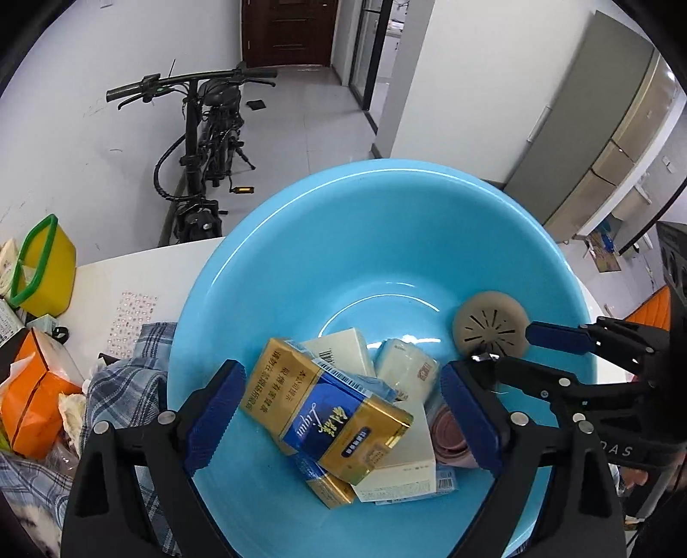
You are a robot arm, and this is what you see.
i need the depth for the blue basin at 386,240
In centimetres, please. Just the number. 20.3
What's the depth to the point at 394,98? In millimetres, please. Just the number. 1185
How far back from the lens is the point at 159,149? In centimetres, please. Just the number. 96.5
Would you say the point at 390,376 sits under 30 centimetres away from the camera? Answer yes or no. Yes
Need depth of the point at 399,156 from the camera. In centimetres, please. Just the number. 142.0
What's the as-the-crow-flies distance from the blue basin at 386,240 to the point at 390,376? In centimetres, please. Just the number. 11.2
